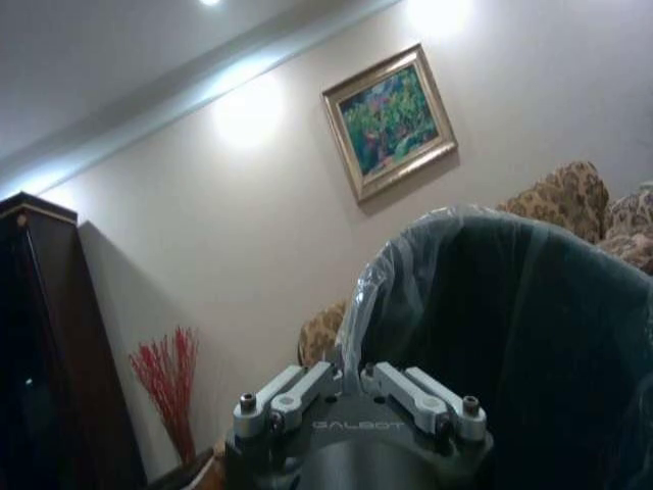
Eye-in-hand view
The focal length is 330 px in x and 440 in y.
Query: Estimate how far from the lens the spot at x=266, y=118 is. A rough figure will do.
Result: Approximately 2.4 m
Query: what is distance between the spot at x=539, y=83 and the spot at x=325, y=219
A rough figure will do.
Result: Approximately 1.8 m
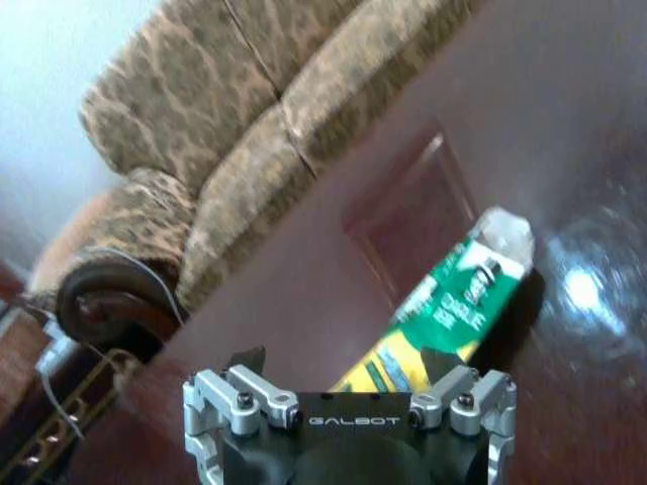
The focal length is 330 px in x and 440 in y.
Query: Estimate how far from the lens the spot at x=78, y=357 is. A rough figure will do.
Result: Approximately 1.2 m
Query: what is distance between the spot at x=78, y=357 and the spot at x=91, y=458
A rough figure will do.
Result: Approximately 0.8 m
